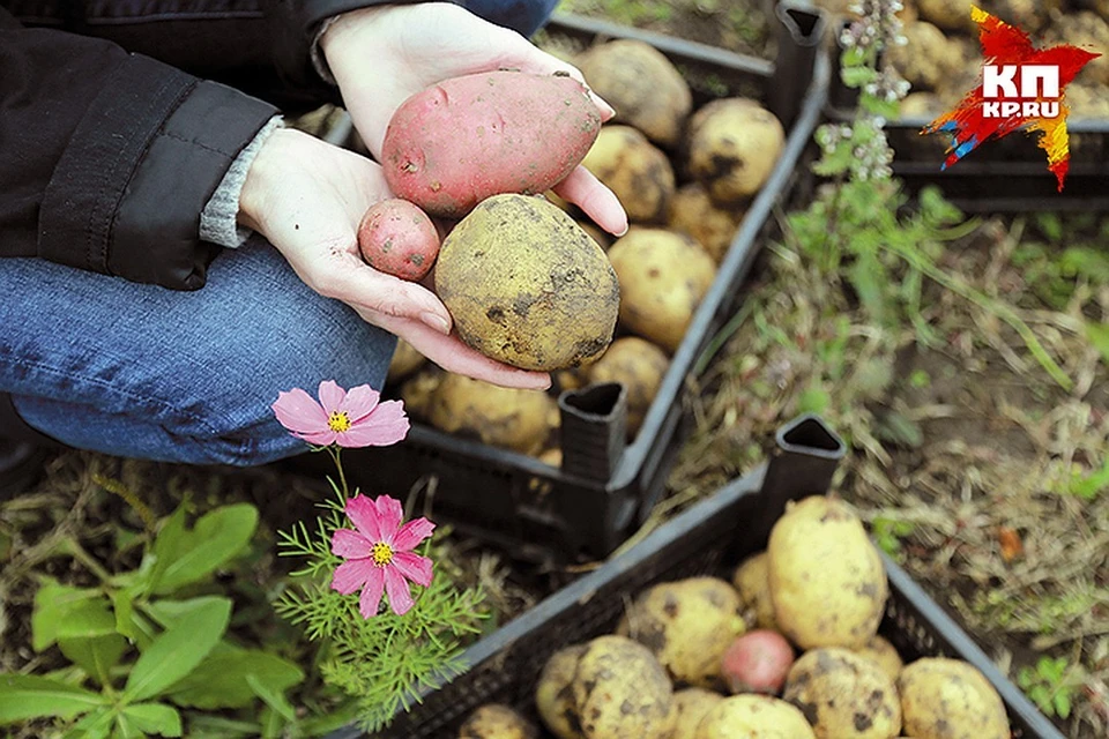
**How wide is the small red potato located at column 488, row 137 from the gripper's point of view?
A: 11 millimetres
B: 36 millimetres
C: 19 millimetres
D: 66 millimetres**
D: 66 millimetres

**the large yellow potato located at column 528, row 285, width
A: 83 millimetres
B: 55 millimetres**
A: 83 millimetres

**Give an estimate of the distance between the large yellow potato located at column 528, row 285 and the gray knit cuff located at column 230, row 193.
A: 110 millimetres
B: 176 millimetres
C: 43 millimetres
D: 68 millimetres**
B: 176 millimetres

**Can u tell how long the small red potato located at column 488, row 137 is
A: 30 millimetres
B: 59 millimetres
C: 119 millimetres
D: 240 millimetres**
C: 119 millimetres

